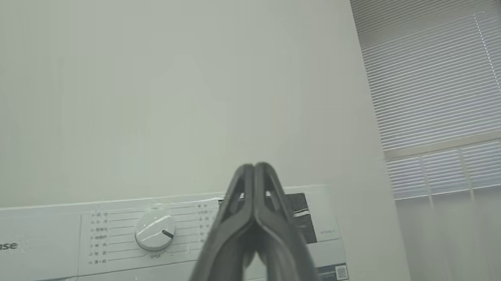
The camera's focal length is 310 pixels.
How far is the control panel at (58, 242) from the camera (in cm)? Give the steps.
Real size ≈ 9.5 cm
Edges: (55, 205), (61, 278)
Size in the image = sqrt((61 - 55)^2 + (278 - 205)^2) = 73 px
Depth = focal length * real size / size in the image = 310 * 9.5 / 73 = 40.3 cm
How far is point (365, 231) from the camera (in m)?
1.210
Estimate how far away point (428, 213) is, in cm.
182.4
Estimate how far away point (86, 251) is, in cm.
41.1
